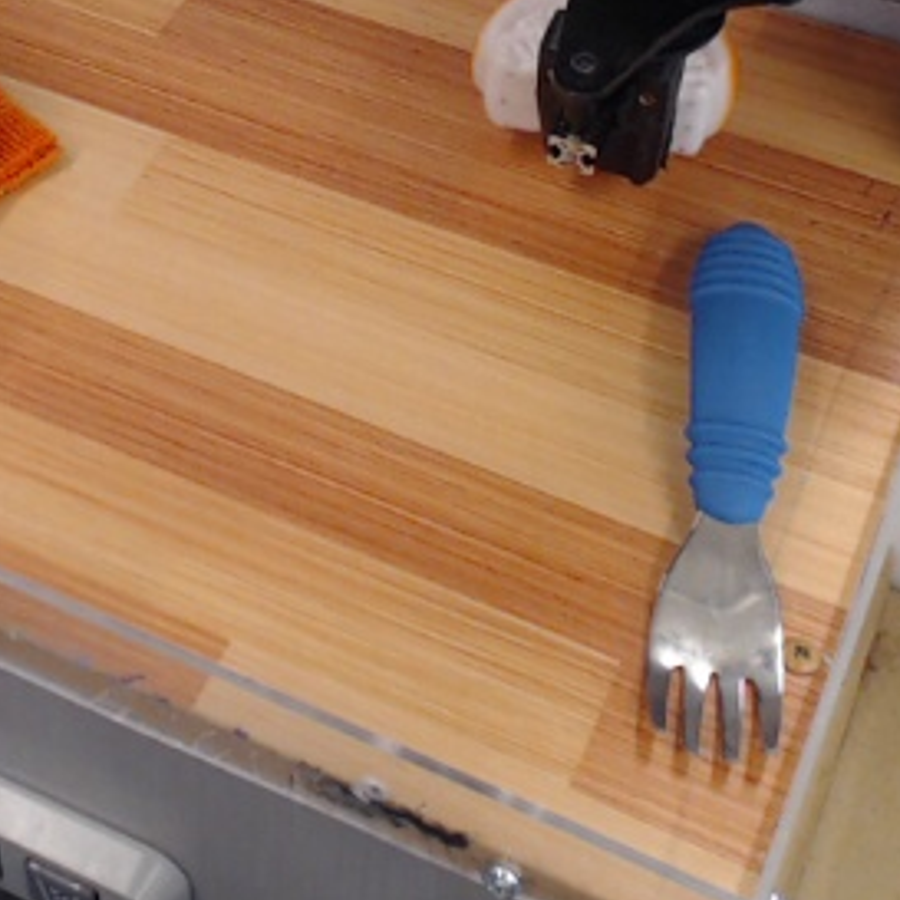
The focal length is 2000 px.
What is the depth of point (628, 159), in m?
0.459
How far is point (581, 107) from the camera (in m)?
0.412
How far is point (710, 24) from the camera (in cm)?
48.1
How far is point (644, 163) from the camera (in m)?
0.445
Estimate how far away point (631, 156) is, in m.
0.457
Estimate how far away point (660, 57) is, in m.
0.420
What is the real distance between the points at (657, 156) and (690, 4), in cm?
4.6
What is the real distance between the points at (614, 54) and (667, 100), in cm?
2.7
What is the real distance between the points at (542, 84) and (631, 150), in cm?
3.4
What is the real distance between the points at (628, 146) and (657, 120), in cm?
2.7
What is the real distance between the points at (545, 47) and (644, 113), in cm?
2.5
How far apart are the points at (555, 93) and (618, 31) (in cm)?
3.1
